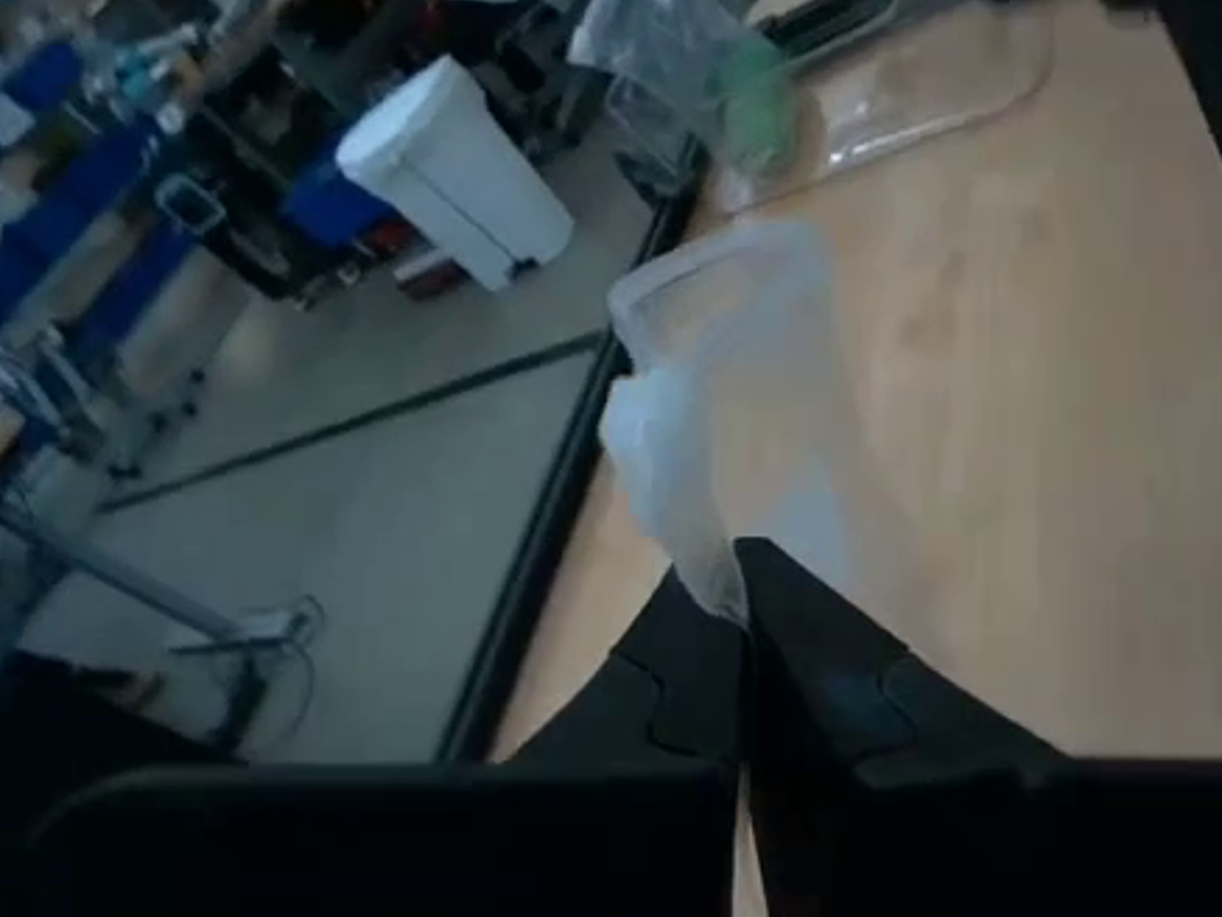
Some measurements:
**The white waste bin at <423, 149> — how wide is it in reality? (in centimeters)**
36.3 centimeters.

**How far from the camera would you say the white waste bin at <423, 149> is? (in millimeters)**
2453 millimeters.

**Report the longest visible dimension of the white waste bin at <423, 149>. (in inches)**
23.3 inches.

